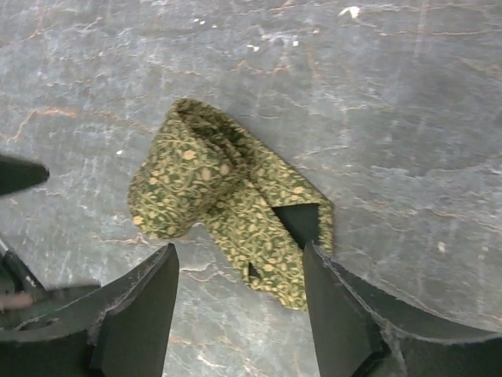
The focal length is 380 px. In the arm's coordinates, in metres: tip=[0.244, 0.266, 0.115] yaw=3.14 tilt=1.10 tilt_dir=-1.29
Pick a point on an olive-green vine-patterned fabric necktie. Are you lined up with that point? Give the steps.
Olive-green vine-patterned fabric necktie: pixel (211, 178)
Spot straight below the gripper: (322, 256)
Gap right in the picture ≈ -0.044 m
Gap up in the picture ≈ 0.044 m
Picture right, in the arm's axes = (cos(yaw), sin(yaw)) = (cos(3.14), sin(3.14)) = (-1.000, 0.002)
Picture up, in the arm's axes = (-sin(yaw), cos(yaw)) = (-0.002, -1.000)
Move = gap right × picture right + gap up × picture up = -0.044 × (-1.000, 0.002) + 0.044 × (-0.002, -1.000) = (0.044, -0.044) m
Target = tip + move = (0.244, 0.266) + (0.044, -0.044) = (0.288, 0.222) m
Distance to move = √(0.044² + (-0.044)²) = 0.062 m
Lined up (within 0.02 m)? 0.062 ≥ 0.02, so no
